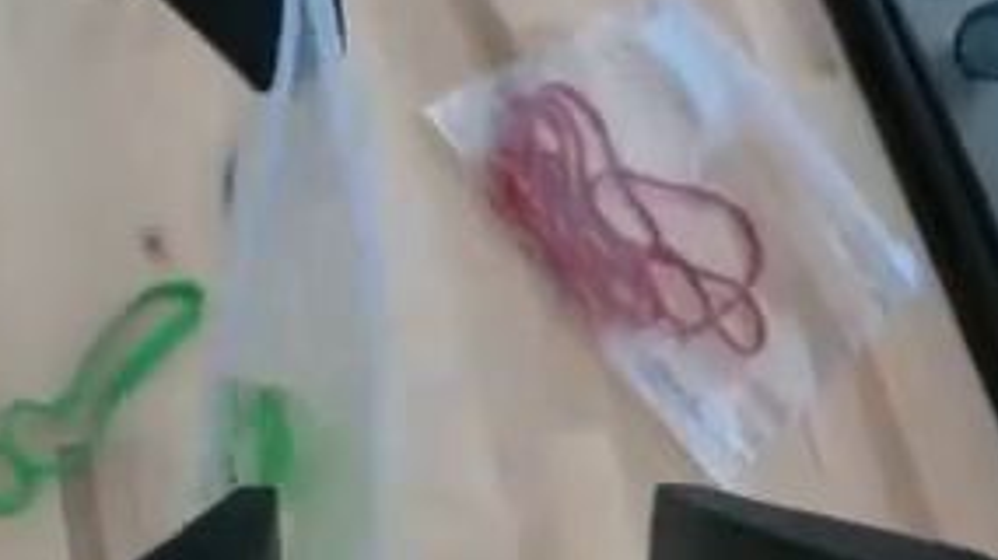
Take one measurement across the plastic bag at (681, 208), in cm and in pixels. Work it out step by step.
Physical span ≈ 15.9 cm
Edge pixels: (552, 49), (824, 384)
Apparent span = √((824 - 552)² + (384 - 49)²) = 432 px
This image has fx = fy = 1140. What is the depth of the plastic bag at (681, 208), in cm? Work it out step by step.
Distance = focal length × physical span / apparent span = 1140 × 15.9 / 432 = 42.0 cm
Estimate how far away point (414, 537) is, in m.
0.33
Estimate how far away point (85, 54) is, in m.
0.35
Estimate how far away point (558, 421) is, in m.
0.37
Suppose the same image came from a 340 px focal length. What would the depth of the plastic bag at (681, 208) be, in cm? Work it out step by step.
Distance = focal length × physical span / apparent span = 340 × 15.9 / 432 = 12.5 cm
